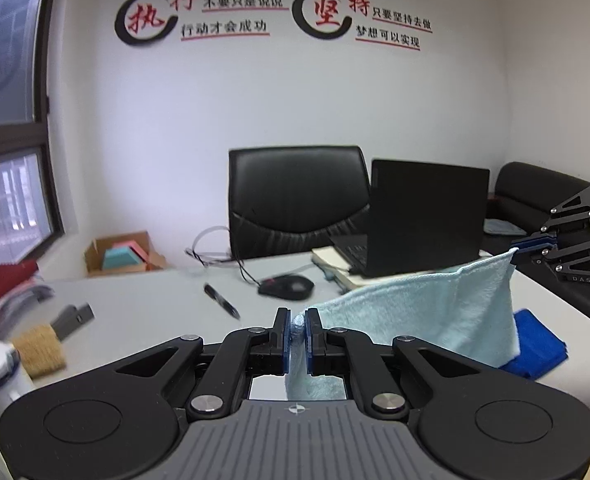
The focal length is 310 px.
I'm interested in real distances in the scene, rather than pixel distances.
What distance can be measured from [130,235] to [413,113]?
2.004 meters

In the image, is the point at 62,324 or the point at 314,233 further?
the point at 314,233

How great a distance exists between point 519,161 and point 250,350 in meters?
2.870

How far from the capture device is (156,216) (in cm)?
171.9

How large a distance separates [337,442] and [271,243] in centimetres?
96.5

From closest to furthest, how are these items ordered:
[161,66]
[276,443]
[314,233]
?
[276,443] → [314,233] → [161,66]

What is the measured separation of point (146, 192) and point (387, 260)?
1.538 m

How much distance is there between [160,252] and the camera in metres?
1.803

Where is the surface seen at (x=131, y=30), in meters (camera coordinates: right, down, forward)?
(-0.945, -1.197, 1.288)

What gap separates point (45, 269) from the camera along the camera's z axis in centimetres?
102.5

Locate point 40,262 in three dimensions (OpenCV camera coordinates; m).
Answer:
(-1.176, 0.103, 1.065)

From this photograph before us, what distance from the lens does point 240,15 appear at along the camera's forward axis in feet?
4.686

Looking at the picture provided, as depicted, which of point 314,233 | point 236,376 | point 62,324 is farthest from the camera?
point 314,233

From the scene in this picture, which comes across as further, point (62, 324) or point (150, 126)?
point (150, 126)

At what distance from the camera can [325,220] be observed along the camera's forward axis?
1047 millimetres

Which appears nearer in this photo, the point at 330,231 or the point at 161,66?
the point at 330,231

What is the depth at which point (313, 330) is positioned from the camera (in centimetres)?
11.2

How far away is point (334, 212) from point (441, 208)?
0.510m

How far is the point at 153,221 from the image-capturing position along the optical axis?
5.663 feet

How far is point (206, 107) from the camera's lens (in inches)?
62.21

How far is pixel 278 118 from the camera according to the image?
5.592 feet

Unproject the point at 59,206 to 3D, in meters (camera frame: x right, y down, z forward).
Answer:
(-1.288, -0.179, 1.330)
